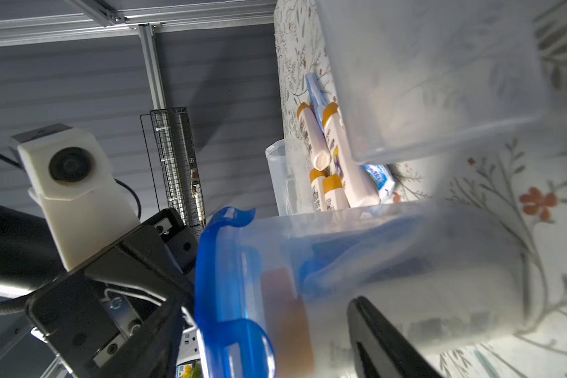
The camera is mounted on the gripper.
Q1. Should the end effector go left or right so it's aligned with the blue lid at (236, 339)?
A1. left

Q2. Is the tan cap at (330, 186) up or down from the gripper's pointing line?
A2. down

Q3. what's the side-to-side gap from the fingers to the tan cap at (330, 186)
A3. 7.8 cm to the right

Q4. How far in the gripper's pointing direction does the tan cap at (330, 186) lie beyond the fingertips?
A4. roughly 20.3 cm

